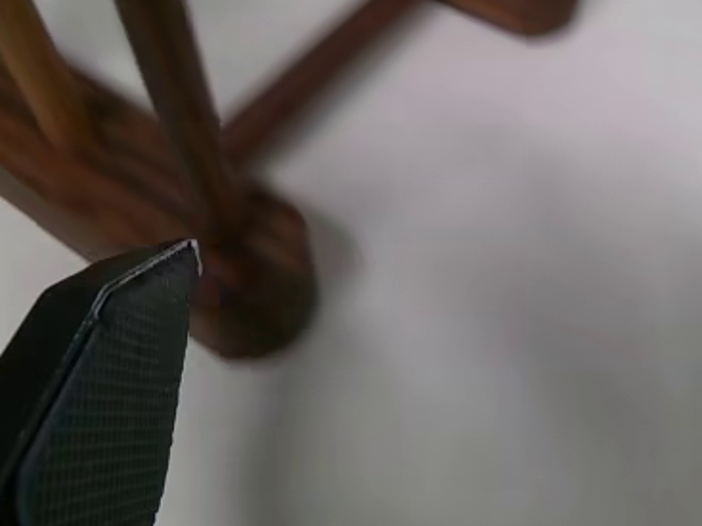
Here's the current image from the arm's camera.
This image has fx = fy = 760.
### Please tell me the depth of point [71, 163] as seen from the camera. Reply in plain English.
Seen from the camera, point [71, 163] lies at a depth of 13.7 cm.

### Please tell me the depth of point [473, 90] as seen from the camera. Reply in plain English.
Seen from the camera, point [473, 90] lies at a depth of 17.3 cm.

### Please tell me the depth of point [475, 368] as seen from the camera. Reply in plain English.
Seen from the camera, point [475, 368] lies at a depth of 13.4 cm.

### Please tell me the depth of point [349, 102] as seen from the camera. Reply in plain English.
Seen from the camera, point [349, 102] lies at a depth of 17.2 cm.

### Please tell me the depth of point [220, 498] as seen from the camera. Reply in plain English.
Seen from the camera, point [220, 498] lies at a depth of 12.3 cm.

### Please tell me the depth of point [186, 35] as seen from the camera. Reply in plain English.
Seen from the camera, point [186, 35] lies at a depth of 9.2 cm.

